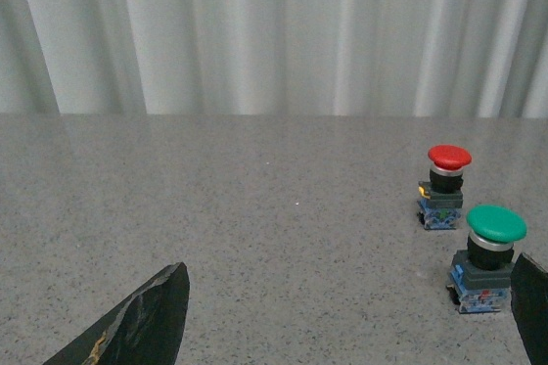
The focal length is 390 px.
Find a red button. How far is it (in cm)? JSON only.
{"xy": [449, 157], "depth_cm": 34.8}
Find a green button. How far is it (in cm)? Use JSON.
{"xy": [497, 223], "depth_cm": 25.9}
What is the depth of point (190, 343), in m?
0.261
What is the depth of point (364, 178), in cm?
46.8
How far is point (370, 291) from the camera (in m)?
0.306
